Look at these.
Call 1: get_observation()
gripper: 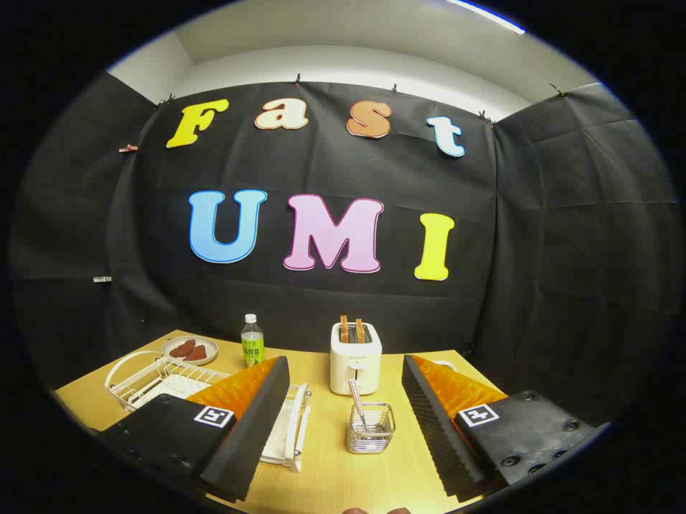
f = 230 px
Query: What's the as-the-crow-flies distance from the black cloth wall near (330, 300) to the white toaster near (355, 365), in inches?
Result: approx. 14.7 inches
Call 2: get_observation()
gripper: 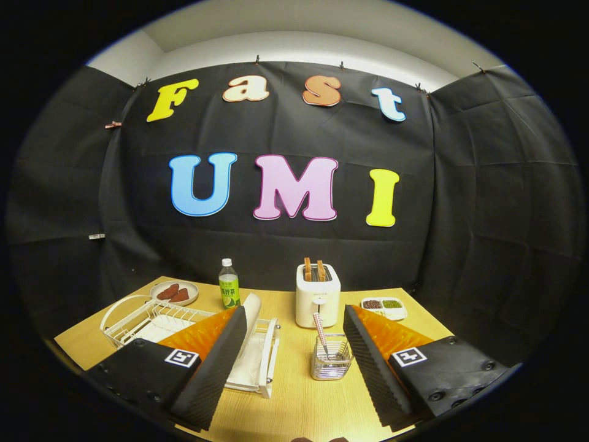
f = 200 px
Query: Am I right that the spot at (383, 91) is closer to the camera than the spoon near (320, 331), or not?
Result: no
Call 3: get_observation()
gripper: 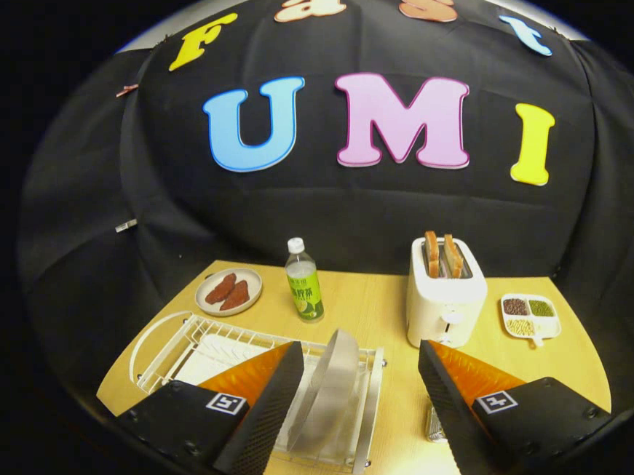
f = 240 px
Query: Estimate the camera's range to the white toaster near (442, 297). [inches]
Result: approx. 11.8 inches
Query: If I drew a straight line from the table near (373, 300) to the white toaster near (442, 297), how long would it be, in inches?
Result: approx. 9.3 inches
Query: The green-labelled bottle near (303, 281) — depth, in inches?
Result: approx. 16.8 inches
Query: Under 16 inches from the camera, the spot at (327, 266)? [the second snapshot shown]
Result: no
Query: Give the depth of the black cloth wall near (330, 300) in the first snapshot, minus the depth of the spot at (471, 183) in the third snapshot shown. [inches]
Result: 11.6 inches
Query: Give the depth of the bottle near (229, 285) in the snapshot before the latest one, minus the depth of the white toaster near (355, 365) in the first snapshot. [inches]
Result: 3.1 inches
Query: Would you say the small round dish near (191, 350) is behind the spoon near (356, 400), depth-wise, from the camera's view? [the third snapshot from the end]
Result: yes
